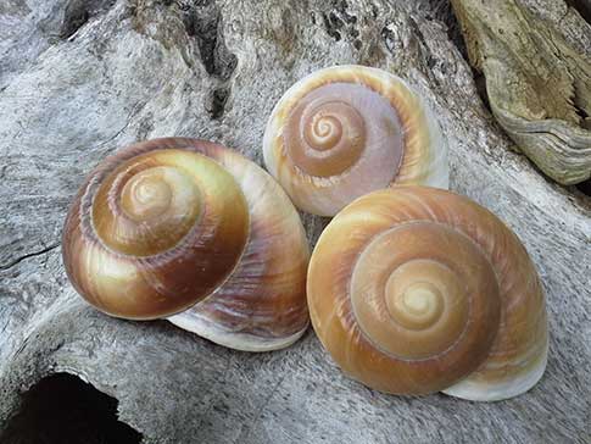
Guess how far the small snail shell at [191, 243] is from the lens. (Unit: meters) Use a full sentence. Looking through the camera, the small snail shell at [191, 243] is about 0.239m away.
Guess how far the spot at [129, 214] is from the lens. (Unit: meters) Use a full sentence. Looking through the camera, the spot at [129, 214] is about 0.237m away.
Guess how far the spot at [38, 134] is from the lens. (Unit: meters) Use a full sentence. Looking through the camera, the spot at [38, 134] is about 0.283m away.
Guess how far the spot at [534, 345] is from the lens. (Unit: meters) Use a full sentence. Looking through the camera, the spot at [534, 345] is about 0.240m away.
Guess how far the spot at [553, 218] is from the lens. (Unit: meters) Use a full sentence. Looking through the camera, the spot at [553, 218] is about 0.279m away.
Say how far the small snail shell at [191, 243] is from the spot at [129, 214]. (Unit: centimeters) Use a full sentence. The distance of the small snail shell at [191, 243] from the spot at [129, 214] is about 1.5cm.
